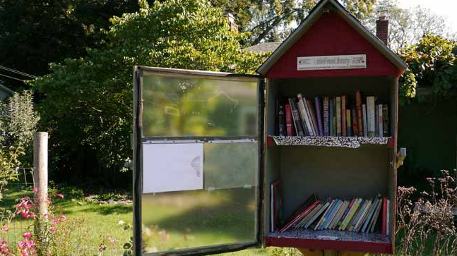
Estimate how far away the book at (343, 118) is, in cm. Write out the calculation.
Endpoints: (343, 95), (343, 136)
Actual size: about 30.2 cm
Size in pixels = 136 - 95 = 41 px
Focal length: about 460 px
Depth = focal length * actual size / size in pixels = 460 * 30.2 / 41 = 338.8 cm
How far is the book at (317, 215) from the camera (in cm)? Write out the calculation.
Endpoints: (329, 202), (305, 228)
Actual size: about 27.0 cm
Size in pixels = sqrt((329 - 305)^2 + (228 - 202)^2) = 35 px
Depth = focal length * actual size / size in pixels = 460 * 27.0 / 35 = 354.9 cm
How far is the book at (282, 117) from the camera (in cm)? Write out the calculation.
Endpoints: (281, 103), (282, 135)
Actual size: about 24.6 cm
Size in pixels = sqrt((282 - 281)^2 + (135 - 103)^2) = 32 px
Depth = focal length * actual size / size in pixels = 460 * 24.6 / 32 = 353.6 cm
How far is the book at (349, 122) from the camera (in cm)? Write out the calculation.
Endpoints: (349, 109), (349, 136)
Actual size: about 19.9 cm
Size in pixels = 136 - 109 = 27 px
Depth = focal length * actual size / size in pixels = 460 * 19.9 / 27 = 339.0 cm
